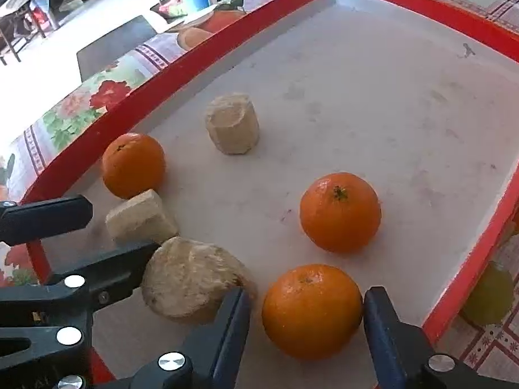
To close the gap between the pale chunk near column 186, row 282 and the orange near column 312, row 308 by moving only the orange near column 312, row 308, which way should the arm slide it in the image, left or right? left
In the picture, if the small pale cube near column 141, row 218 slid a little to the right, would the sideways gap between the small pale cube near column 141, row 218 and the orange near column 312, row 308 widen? no
